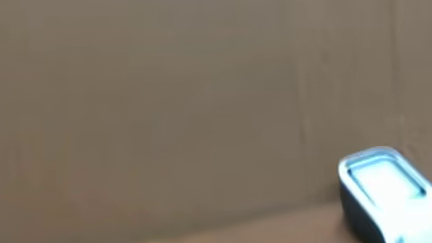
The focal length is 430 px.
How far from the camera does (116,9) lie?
0.561 metres

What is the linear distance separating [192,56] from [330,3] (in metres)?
0.199

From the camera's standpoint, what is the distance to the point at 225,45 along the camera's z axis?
58.4cm

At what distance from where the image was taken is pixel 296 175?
2.157ft

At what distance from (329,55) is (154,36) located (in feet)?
0.791

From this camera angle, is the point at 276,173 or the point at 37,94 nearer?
the point at 37,94

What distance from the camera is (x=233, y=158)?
64.3cm

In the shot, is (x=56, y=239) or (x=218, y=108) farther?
(x=56, y=239)

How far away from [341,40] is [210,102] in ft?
0.657

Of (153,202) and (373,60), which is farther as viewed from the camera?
(153,202)

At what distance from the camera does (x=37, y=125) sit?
0.611 metres

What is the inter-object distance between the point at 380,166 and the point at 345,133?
87 millimetres

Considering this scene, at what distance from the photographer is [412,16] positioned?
58.5 centimetres

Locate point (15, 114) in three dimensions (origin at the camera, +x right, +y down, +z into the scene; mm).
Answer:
(-281, -10, 604)

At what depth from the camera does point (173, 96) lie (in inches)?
23.82

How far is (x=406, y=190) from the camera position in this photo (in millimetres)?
531

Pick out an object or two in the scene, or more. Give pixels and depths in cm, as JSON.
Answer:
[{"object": "scanner", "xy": [396, 207], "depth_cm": 51.3}]

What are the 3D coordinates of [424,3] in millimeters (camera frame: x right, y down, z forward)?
(286, -162, 580)
